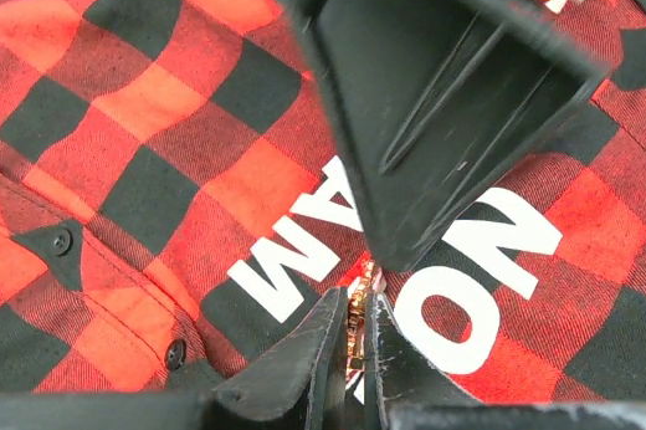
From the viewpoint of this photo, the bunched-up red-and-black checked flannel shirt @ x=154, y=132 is 0.242 meters away.
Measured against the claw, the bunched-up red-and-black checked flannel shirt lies left.
